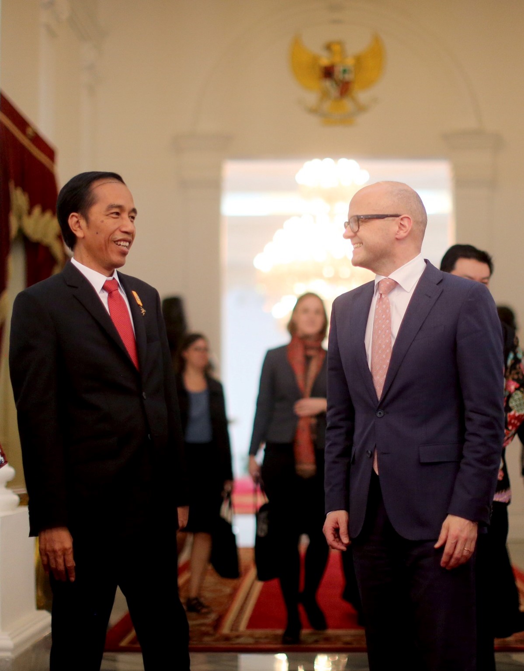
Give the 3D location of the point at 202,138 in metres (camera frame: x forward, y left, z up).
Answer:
(7.91, 0.59, 1.93)

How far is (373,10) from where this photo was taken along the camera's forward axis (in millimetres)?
8000

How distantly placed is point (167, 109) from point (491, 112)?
3.18 m

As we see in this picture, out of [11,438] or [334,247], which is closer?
[11,438]

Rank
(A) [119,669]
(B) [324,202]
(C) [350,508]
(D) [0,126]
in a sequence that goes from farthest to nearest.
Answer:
(B) [324,202]
(D) [0,126]
(A) [119,669]
(C) [350,508]

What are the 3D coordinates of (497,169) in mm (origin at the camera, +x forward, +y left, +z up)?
(7918, -2306, 1622)

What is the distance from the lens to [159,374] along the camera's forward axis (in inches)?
95.0

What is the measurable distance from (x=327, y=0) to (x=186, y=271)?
3.03 metres

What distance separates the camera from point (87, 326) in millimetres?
2285

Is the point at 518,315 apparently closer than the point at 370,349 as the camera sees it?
No

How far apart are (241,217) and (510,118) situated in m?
7.53

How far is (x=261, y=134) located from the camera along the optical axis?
8047 millimetres

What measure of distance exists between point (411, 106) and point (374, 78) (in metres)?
0.46

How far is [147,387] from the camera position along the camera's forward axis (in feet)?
7.70

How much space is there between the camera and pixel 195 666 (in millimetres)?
3693

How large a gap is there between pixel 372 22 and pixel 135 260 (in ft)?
10.9

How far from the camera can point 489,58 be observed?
794 centimetres

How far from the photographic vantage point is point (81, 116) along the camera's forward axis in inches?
296

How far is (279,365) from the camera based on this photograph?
4555 mm

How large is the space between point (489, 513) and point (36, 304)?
135 centimetres

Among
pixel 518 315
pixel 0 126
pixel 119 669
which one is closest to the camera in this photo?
pixel 119 669

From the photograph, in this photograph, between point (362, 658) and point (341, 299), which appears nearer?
point (341, 299)

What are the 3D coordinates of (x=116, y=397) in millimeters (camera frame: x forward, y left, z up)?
(2273, 408, -174)
